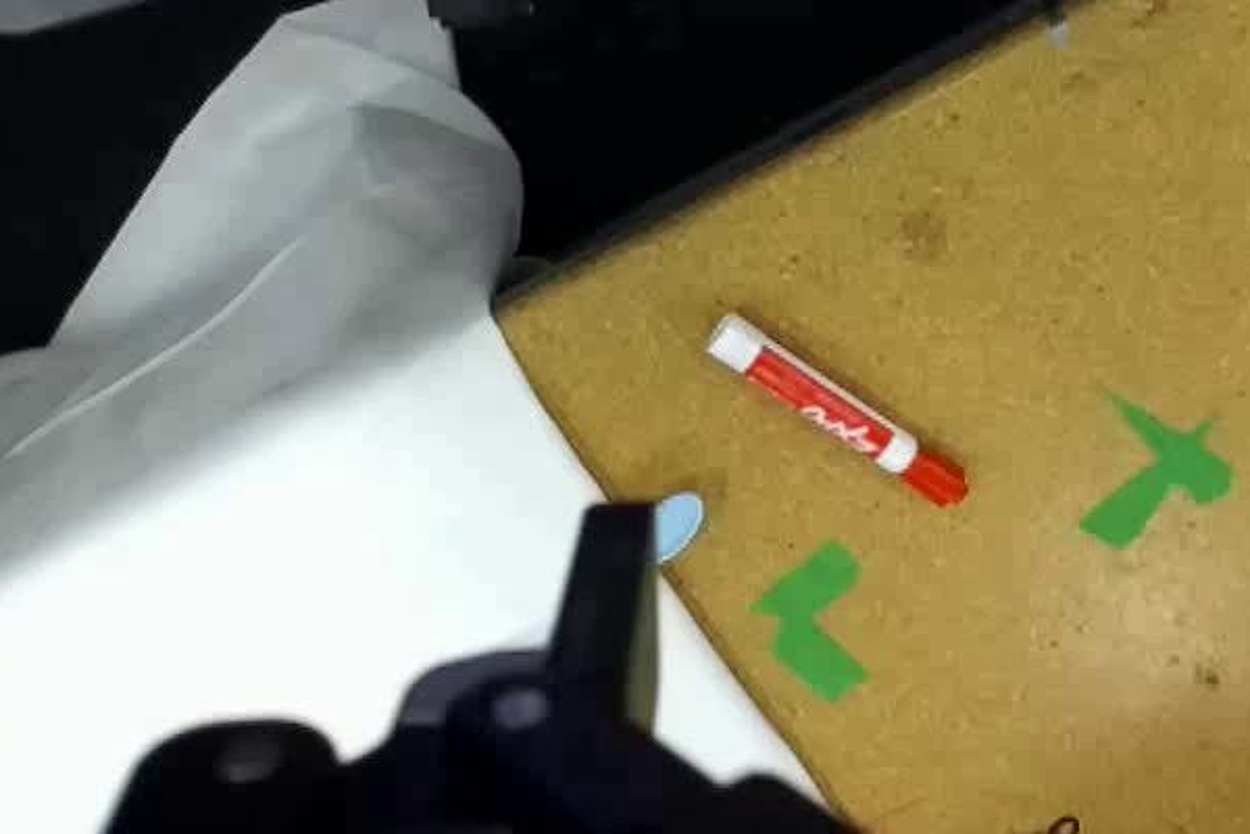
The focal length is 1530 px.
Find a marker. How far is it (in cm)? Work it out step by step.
Location: (819, 401)
Opposite edges: (715, 329), (963, 497)
Size in the image = √((963 - 715)² + (497 - 329)²) = 300 px
Real size ≈ 11.9 cm
Distance = focal length × real size / size in the image = 1530 × 11.9 / 300 = 60.7 cm
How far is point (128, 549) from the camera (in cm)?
60.4
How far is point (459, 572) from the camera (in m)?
0.62
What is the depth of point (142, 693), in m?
0.62
